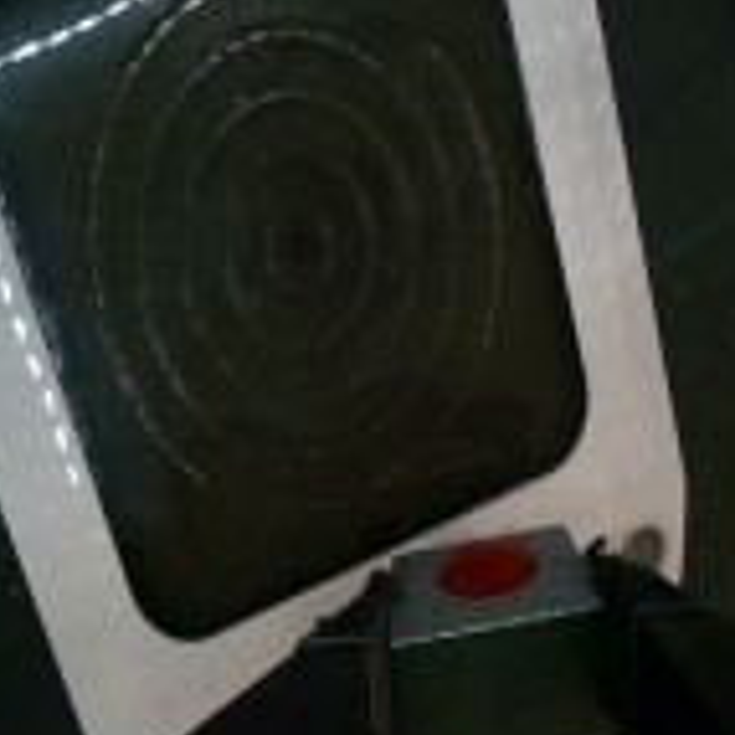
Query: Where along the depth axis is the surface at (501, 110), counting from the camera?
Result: 180 millimetres
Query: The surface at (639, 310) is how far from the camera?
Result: 180 millimetres
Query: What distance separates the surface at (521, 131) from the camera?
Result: 180 millimetres
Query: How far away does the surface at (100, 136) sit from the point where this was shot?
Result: 178 millimetres
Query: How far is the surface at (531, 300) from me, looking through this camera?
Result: 183 millimetres
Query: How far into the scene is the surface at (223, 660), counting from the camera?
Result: 184 millimetres
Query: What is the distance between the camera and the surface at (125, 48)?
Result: 177 millimetres
